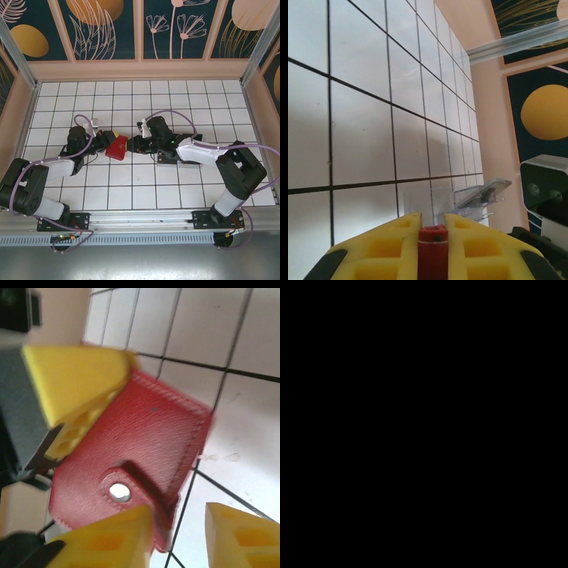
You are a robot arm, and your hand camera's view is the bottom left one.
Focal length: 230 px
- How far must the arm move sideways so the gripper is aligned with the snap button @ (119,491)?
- The TCP must translate sideways to align with the snap button @ (119,491), by 2.6 centimetres left.
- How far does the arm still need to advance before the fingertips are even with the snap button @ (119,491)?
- Projected onto the approach axis, the distance from the fingertips to the snap button @ (119,491) comes to 1.4 centimetres.
